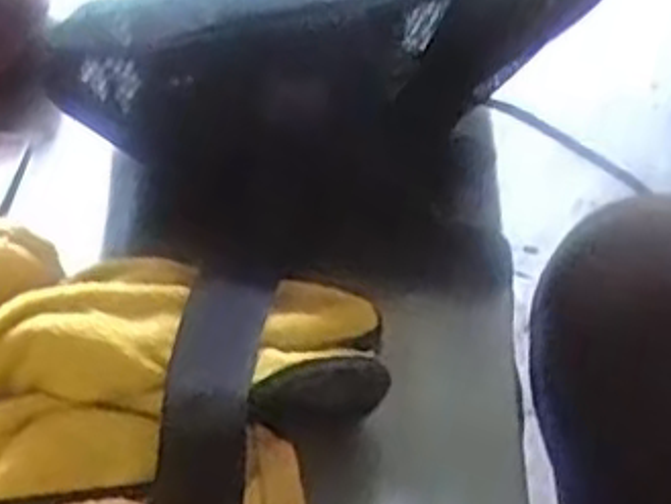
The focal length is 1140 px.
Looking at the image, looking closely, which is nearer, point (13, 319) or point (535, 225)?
point (13, 319)

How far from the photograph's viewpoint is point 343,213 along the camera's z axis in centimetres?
62.4

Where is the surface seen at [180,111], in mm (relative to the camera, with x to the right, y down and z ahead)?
(-80, -73, 586)

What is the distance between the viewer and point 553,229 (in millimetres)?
1392

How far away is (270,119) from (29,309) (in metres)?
0.209

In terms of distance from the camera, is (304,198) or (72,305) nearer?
(72,305)

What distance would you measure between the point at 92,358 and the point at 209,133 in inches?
8.41

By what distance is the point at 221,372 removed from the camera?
588mm

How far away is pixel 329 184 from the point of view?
0.611 metres

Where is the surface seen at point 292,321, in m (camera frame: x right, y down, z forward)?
(-0.016, 0.026, 0.433)

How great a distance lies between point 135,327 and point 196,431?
7.39 inches

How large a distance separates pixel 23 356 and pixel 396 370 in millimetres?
162

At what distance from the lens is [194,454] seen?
1.970 feet

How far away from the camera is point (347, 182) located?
0.607 meters

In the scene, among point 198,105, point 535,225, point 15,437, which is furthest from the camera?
point 535,225

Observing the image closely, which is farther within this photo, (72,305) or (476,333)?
(476,333)

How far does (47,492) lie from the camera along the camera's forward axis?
0.383 metres

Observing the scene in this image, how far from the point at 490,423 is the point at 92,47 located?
0.895 ft

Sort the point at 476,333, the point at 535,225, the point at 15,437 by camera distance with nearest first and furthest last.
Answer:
the point at 15,437 < the point at 476,333 < the point at 535,225

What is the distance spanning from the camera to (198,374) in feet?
1.935

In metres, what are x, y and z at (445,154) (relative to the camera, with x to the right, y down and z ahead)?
(0.057, -0.051, 0.592)

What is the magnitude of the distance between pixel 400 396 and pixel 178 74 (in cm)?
20.1

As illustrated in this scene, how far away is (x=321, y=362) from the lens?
0.412m
